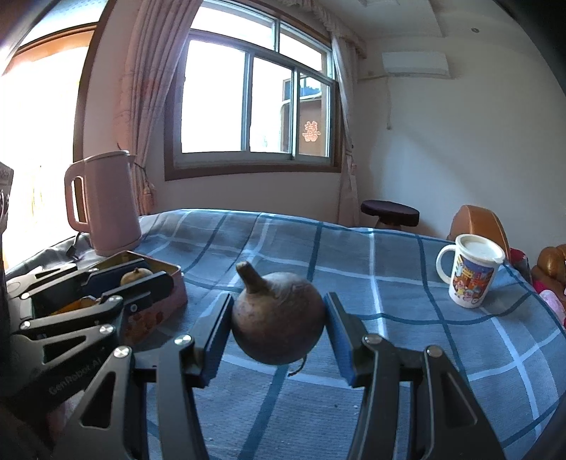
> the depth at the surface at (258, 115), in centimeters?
It's roughly 149.1 cm from the lens.
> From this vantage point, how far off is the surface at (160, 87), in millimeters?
That's 765 mm.
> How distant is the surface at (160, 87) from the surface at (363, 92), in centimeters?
Roughly 230.7 cm in a straight line.
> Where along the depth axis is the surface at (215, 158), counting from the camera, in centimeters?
The depth is 132.3 cm.
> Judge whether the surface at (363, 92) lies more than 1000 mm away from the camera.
Yes.
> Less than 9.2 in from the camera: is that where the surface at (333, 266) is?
No.
